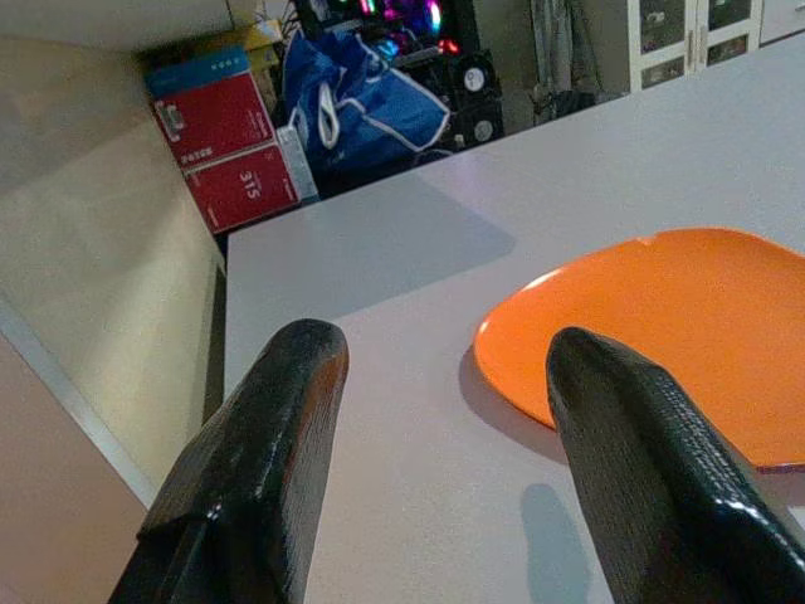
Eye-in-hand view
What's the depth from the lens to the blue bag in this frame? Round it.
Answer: 88 cm.
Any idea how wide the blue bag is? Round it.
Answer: 28 cm.
